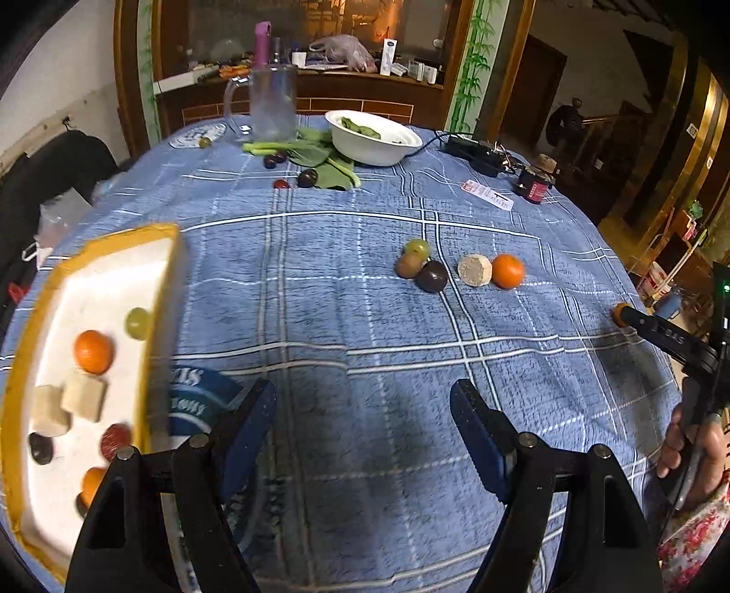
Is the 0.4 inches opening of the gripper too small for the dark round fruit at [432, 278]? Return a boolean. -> True
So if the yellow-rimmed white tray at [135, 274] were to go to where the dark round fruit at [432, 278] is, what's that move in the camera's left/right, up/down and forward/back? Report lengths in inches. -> 11.1 inches to the right / 0.3 inches down / 1.0 inches forward.
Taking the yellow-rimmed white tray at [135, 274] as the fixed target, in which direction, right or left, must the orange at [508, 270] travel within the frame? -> Left.
